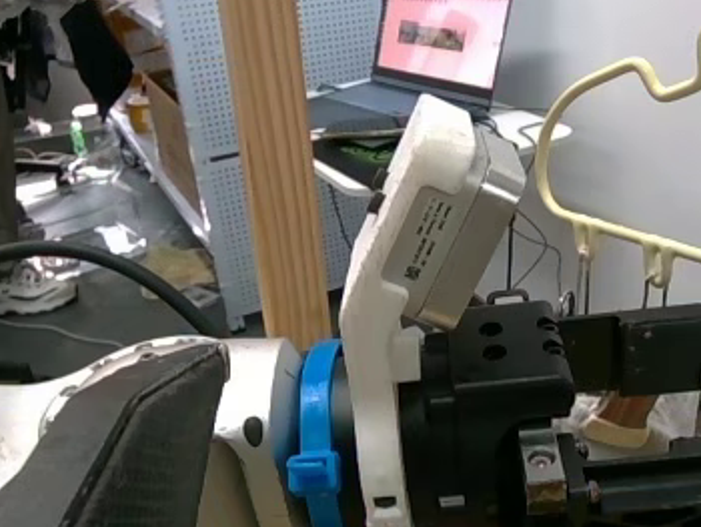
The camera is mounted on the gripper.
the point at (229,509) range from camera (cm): 20
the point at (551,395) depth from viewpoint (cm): 18
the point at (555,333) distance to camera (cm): 19
